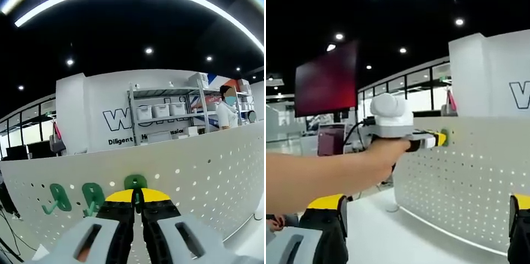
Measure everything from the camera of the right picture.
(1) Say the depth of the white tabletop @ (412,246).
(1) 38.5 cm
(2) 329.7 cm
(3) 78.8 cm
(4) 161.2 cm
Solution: 1
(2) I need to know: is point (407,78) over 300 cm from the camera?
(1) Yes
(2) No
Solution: 1
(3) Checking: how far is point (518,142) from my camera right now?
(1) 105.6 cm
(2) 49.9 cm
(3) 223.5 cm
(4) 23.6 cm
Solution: 4
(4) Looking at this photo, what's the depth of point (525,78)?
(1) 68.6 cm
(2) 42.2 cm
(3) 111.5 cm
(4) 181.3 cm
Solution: 4
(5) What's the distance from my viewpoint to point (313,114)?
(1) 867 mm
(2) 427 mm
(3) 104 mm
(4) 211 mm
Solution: 1
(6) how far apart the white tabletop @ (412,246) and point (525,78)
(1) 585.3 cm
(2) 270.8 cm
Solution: 2
